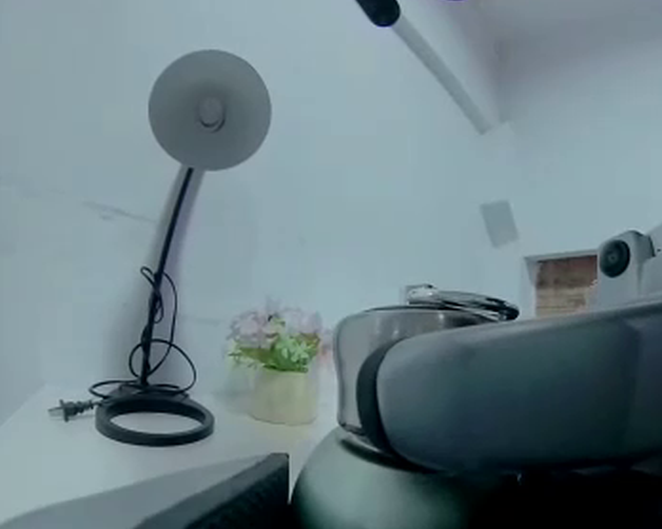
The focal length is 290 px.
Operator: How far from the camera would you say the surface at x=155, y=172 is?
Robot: About 506 millimetres.
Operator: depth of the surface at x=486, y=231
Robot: About 1285 millimetres.
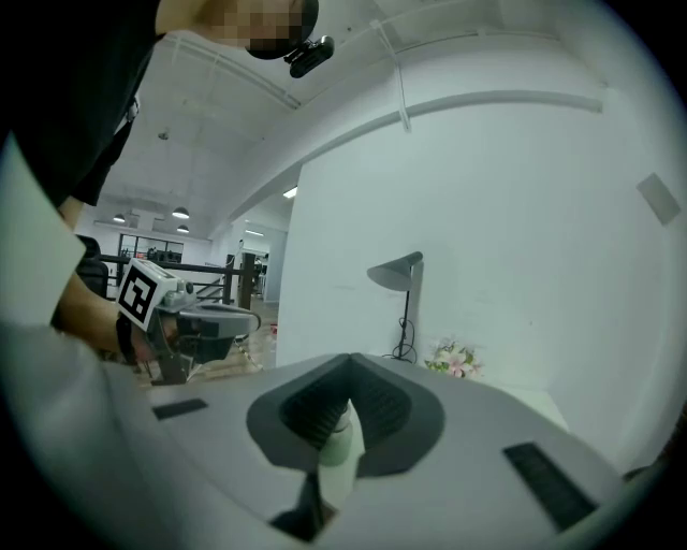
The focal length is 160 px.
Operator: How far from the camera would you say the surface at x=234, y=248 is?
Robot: About 3330 millimetres.
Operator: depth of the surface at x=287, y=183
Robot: About 1657 millimetres.
